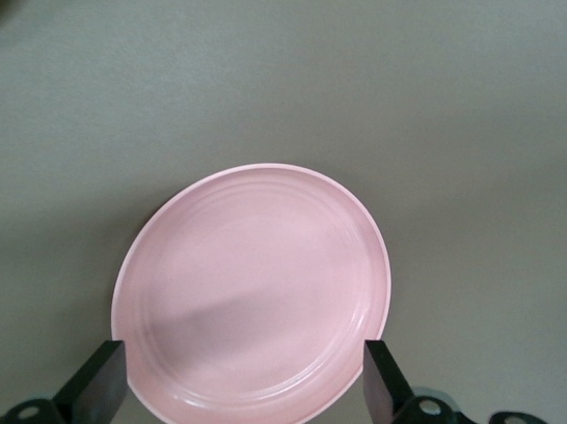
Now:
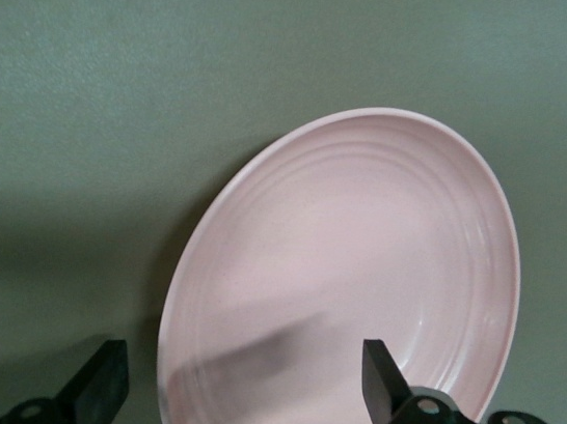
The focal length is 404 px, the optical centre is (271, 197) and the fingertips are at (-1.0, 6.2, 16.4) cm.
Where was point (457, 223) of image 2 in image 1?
[342, 231]
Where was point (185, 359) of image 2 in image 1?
[136, 325]
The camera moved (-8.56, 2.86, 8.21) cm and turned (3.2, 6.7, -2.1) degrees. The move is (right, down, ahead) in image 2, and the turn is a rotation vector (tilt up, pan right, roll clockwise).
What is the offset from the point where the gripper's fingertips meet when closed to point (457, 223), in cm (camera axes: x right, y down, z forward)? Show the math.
Same point in image 1: (342, 231)
Lens distortion: small
Corrected for the turn = (342, 231) rotated by (-3.2, -6.7, 2.1) degrees = (293, 255)
Shift in x = 293 - 457 = -164 px
Pixels from centre = 293 - 271 = 22 px
Depth = (focal length * move right - pixels from centre * move ahead) / shift = (404 * (-8.56) - 22 * 8.21) / (-164) = (-3458.24 - 180.62) / (-164) = -3638.86 / (-164) = 22.2 cm
Right of the camera = (x - centre x) * depth / focal length = (457 - 271) * 22.2 / 404 = 10.2 cm
Down from the camera = (y - centre y) * depth / focal length = (223 - 197) * 22.2 / 404 = 1.4 cm
Offset = (right, down, depth) - fingertips = (10.2, 1.4, 22.2) - (-1.0, 6.2, 16.4) = (11.2, -4.8, 5.8) cm
Between the fingers? no
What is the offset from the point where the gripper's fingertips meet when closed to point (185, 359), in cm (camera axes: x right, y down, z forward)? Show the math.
Same point in image 1: (136, 325)
Lens distortion: small
Corrected for the turn = (136, 325) rotated by (-3.2, -6.7, 2.1) degrees = (72, 351)
Shift in x = 72 - 185 = -113 px
Pixels from centre = 72 - 271 = -199 px
Depth = (focal length * move right - pixels from centre * move ahead) / shift = (404 * (-8.56) - (-199) * 8.21) / (-113) = (-3458.24 - (-1633.79)) / (-113) = -1824.45 / (-113) = 16.1 cm
Right of the camera = (x - centre x) * depth / focal length = (185 - 271) * 16.1 / 404 = -3.4 cm
Down from the camera = (y - centre y) * depth / focal length = (359 - 197) * 16.1 / 404 = 6.5 cm
Offset = (right, down, depth) - fingertips = (-3.4, 6.5, 16.1) - (-1.0, 6.2, 16.4) = (-2.4, 0.3, -0.3) cm
Between the fingers? maybe
